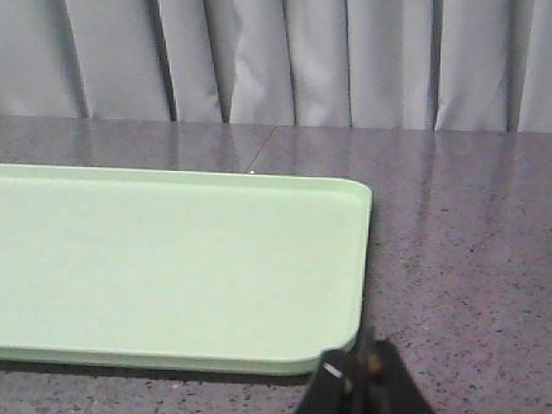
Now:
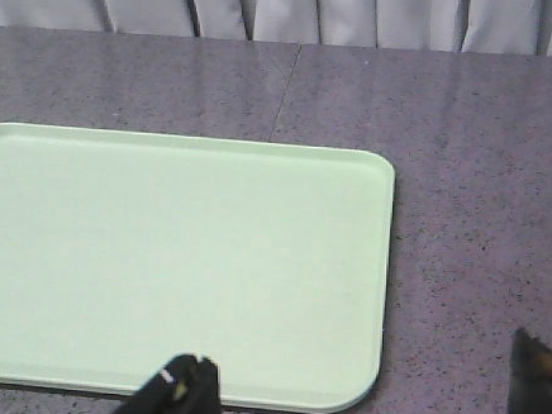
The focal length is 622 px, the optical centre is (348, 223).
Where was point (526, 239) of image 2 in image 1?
[516, 244]
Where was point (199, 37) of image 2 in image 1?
[175, 121]
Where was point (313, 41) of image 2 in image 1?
[288, 122]
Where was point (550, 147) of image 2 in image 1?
[531, 184]
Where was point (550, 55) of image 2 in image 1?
[520, 131]
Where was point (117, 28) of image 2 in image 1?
[93, 113]
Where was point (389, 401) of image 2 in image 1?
hidden
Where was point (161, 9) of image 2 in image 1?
[139, 93]
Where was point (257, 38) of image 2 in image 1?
[233, 120]
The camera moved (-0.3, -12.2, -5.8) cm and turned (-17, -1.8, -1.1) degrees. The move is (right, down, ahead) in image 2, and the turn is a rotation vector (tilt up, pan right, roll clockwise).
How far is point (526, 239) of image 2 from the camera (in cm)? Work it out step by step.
In image 1: (516, 244)
Lens distortion: small
With the camera's turn undone = (516, 244) rotated by (17, 1.8, 1.1) degrees = (545, 59)
Shift in y = 59 - 239 = -180 px
Pixels from centre = 59 - 223 = -164 px
Depth = (focal length · move down - pixels from centre · move ahead) / shift = (622 · (-12.2) - (-164) · (-5.8)) / (-180) = (-7588.4 - 951.2) / (-180) = -8539.6 / (-180) = 47.4 cm
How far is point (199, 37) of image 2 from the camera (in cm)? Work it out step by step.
In image 1: (175, 121)
Lens distortion: small
With the camera's turn undone = (175, 121) rotated by (17, 1.8, 1.1) degrees = (184, -86)
Shift in y = -86 - 37 = -123 px
Pixels from centre = -86 - 223 = -309 px
Depth = (focal length · move down - pixels from centre · move ahead) / shift = (622 · (-12.2) - (-309) · (-5.8)) / (-123) = (-7588.4 - 1792.2) / (-123) = -9380.6 / (-123) = 76.3 cm
